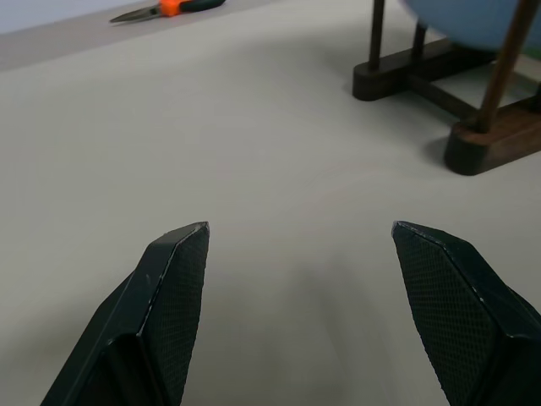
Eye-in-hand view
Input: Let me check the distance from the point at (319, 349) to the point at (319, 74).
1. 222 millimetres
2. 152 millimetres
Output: 1. 222 millimetres
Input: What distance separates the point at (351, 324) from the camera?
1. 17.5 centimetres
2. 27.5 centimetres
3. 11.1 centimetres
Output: 3. 11.1 centimetres
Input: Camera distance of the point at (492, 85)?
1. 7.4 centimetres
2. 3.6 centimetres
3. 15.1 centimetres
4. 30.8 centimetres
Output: 3. 15.1 centimetres
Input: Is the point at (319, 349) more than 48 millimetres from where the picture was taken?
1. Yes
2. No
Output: 1. Yes
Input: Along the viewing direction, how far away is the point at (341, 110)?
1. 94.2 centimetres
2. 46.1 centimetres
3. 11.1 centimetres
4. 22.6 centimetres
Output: 4. 22.6 centimetres
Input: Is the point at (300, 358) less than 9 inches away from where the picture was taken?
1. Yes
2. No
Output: 1. Yes
